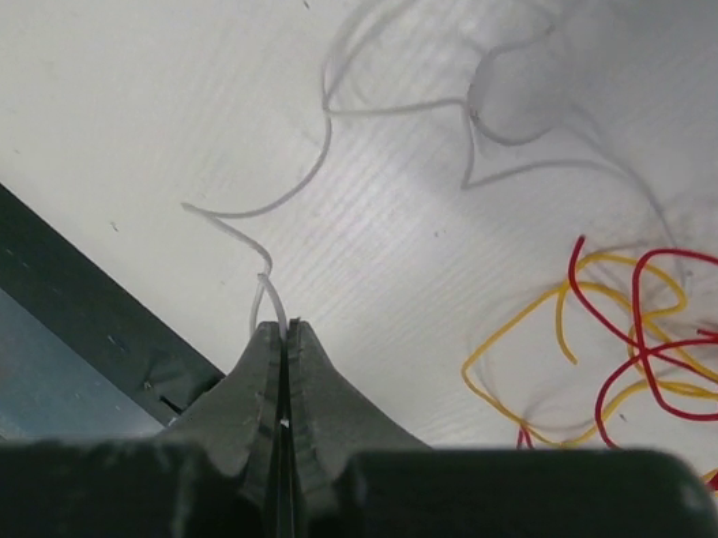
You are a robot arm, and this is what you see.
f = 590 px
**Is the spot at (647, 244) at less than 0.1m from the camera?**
No.

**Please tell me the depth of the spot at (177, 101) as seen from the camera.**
The depth of the spot at (177, 101) is 0.233m.

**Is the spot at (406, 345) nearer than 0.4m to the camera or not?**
Yes.

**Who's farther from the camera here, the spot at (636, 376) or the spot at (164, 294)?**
Of the spot at (636, 376) and the spot at (164, 294), the more remote from the camera is the spot at (164, 294).

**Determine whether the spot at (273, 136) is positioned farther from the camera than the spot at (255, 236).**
No.

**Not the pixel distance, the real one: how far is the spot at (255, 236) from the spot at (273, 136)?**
The vector from the spot at (255, 236) to the spot at (273, 136) has a length of 0.056m.

